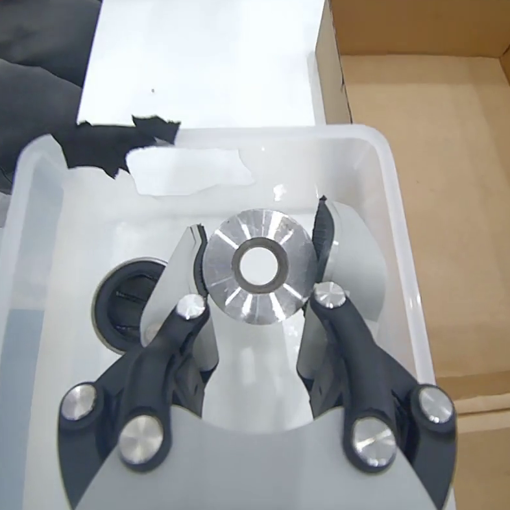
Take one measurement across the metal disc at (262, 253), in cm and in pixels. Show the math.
Physical size ≈ 4.2 cm
Edge pixels: (245, 323), (273, 210)
Apparent size = √((273 − 245)² + (323 − 210)²) = 116 px
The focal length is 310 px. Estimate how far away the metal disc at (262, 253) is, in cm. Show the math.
Depth = focal length × physical size ÷ apparent size = 310 × 4.2 ÷ 116 = 11.2 cm
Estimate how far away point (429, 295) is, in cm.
23.6
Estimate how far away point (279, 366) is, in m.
0.218
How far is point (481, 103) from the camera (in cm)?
30.0
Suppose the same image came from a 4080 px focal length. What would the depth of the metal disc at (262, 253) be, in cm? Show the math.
Depth = focal length × physical size ÷ apparent size = 4080 × 4.2 ÷ 116 = 147.7 cm
